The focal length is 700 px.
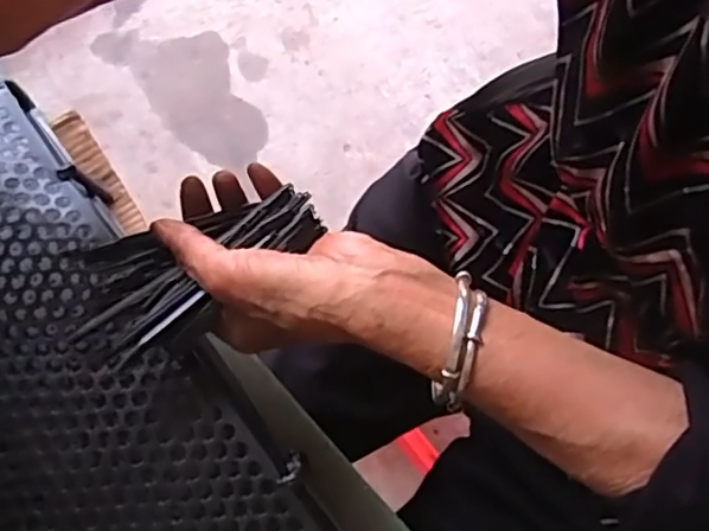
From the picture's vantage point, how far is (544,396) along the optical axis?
1.031ft

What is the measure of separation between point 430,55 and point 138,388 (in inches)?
39.27

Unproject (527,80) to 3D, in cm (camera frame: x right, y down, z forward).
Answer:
(11.8, -12.7, 47.6)

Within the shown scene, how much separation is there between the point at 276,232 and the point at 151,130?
0.909 m

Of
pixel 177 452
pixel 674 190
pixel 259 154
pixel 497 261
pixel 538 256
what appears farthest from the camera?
pixel 259 154

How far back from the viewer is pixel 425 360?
32.0cm

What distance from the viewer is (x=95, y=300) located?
1.225 ft

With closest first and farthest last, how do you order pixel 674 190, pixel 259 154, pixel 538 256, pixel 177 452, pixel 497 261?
1. pixel 674 190
2. pixel 177 452
3. pixel 538 256
4. pixel 497 261
5. pixel 259 154

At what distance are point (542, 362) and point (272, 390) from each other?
0.197 meters

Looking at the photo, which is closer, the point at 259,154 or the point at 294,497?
the point at 294,497

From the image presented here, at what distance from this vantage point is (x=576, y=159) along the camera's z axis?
34.9cm

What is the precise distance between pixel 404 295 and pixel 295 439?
0.171 metres

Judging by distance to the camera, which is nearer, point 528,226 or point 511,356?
point 511,356

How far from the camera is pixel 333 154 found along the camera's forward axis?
117.2cm

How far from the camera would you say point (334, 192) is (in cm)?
116.3

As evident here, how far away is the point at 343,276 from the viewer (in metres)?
0.324

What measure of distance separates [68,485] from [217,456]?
7.7 cm

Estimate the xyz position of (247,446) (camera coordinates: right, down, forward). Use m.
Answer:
(-0.057, 0.096, 0.372)

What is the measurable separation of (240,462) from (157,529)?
52 mm

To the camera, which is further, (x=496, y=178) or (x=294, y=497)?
(x=496, y=178)

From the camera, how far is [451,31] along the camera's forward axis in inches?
48.77

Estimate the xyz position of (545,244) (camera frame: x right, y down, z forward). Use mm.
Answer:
(112, -12, 406)

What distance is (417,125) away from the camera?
1199mm
